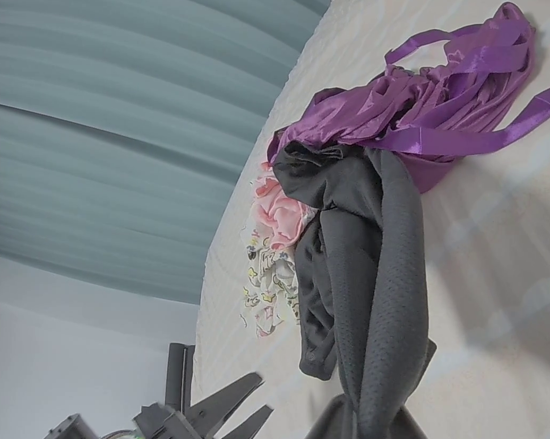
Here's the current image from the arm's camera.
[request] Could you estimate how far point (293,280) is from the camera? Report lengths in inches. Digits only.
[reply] 15.1
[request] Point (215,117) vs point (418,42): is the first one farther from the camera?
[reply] Yes.
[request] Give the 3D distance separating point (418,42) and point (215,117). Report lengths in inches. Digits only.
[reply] 57.5
